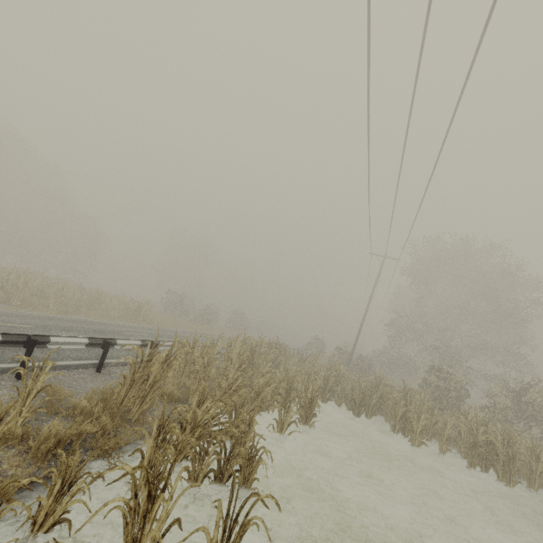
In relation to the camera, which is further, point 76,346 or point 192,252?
point 192,252

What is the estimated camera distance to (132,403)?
5599mm

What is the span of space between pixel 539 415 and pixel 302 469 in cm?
1548

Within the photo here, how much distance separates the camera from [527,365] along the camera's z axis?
21.8 metres

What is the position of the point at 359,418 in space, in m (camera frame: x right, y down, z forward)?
(4.11, 6.87, 12.80)

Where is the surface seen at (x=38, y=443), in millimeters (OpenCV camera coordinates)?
(-3362, 2485, 3956)

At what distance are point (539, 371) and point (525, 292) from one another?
24.6 metres

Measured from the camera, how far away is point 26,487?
2630mm

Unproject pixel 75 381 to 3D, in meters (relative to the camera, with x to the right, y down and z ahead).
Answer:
(-4.87, 2.74, 6.83)

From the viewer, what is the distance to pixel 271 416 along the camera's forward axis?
10.8 metres

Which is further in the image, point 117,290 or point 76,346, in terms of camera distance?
point 117,290

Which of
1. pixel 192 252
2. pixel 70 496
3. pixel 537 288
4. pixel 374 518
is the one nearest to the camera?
pixel 70 496

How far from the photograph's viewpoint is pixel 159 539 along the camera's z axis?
2401 mm

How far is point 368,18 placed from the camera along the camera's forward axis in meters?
6.88

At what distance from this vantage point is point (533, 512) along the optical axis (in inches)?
311

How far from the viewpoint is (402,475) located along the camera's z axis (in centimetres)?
848

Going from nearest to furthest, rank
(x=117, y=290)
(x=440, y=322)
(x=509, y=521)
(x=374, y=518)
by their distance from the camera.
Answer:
(x=374, y=518) < (x=509, y=521) < (x=440, y=322) < (x=117, y=290)

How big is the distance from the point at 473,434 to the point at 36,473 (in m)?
12.3

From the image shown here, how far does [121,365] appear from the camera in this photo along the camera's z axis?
8.98m

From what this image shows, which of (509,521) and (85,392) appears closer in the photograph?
(85,392)
